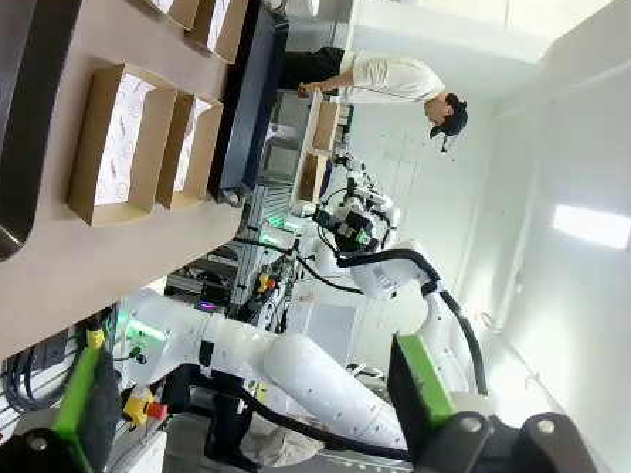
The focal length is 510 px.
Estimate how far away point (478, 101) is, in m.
4.63
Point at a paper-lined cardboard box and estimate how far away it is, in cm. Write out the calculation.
Location: (119, 159)
Edges: (105, 223), (138, 67)
Size in the image = √((138 - 105)² + (223 - 67)²) = 159 px
Real size ≈ 16.2 cm
Depth = focal length · real size / size in the image = 510 · 16.2 / 159 = 52.0 cm
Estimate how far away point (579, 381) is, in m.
2.32
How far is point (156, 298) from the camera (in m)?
1.05
